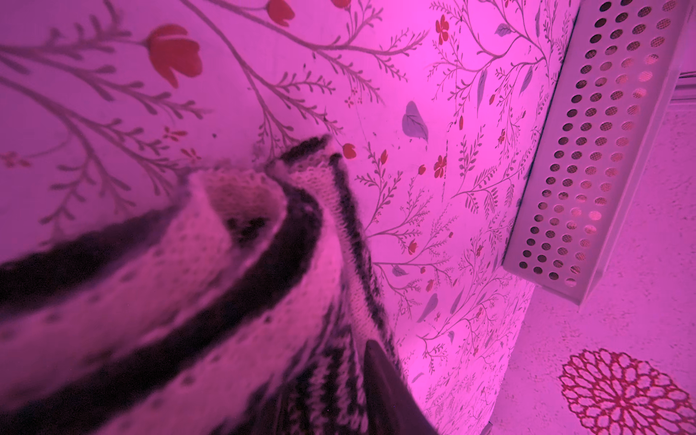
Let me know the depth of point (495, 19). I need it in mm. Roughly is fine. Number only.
178
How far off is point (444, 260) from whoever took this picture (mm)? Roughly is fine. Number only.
223
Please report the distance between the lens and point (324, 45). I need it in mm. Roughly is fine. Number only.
103
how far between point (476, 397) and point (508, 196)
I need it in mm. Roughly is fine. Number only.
395
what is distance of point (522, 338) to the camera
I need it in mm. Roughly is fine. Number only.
578
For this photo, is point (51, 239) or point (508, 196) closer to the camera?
point (51, 239)
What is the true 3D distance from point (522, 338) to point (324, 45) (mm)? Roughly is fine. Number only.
742
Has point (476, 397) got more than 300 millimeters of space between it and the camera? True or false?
true
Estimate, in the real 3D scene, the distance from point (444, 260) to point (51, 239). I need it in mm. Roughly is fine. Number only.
241
